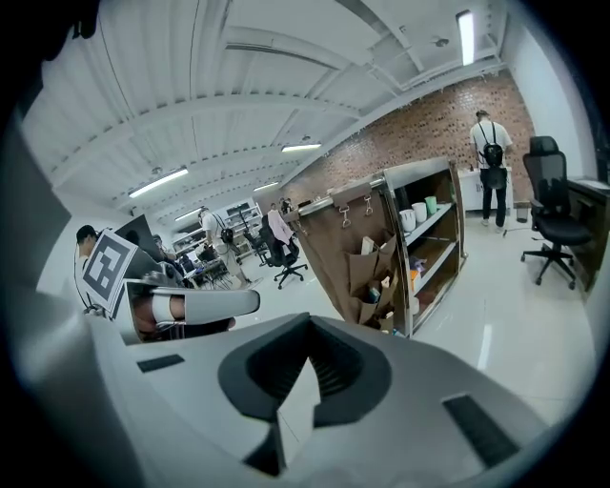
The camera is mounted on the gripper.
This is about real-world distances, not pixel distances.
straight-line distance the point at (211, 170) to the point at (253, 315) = 3.71 meters
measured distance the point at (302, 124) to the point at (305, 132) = 0.47 meters
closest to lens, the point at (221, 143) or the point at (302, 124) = The point at (221, 143)
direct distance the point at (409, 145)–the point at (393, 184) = 3.17 meters
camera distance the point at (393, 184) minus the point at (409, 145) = -1.84 meters
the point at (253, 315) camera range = 1.79 meters
